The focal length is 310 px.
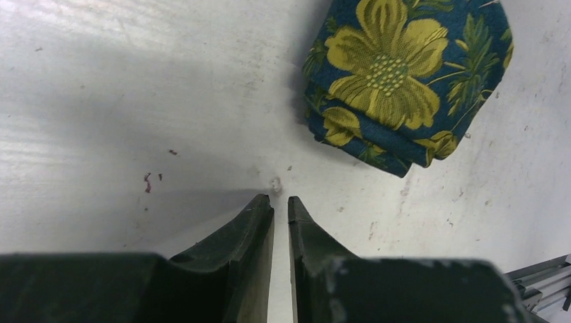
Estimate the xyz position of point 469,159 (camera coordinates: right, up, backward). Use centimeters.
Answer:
(15.6, 0.2, -25.5)

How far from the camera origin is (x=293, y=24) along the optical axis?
14.1 cm

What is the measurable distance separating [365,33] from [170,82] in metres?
0.076

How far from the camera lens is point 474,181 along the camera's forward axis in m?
0.271

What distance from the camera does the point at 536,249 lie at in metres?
0.421

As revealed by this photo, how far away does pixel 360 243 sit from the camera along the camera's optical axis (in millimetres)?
212

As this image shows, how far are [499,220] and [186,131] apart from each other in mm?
343

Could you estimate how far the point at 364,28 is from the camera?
108 millimetres

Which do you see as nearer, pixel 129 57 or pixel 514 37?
pixel 129 57

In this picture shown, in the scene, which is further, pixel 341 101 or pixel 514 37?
pixel 514 37

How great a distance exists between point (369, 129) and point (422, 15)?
4.3 centimetres

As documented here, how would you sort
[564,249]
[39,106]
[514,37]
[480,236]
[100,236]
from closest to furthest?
1. [39,106]
2. [100,236]
3. [514,37]
4. [480,236]
5. [564,249]

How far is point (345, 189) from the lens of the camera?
0.188 meters

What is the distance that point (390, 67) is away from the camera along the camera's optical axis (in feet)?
0.352

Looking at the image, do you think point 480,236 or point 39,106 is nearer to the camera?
point 39,106

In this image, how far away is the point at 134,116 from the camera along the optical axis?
118 millimetres

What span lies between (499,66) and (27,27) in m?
0.174

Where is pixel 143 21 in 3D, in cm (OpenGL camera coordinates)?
(-5.1, 5.1, -11.1)

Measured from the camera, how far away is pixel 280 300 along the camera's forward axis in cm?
18.8

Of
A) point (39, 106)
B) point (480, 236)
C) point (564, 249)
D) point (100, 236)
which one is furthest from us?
point (564, 249)

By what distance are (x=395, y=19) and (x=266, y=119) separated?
0.229ft

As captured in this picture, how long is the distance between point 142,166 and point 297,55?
0.280 feet

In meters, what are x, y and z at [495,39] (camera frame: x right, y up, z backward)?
(0.080, 0.046, -0.114)
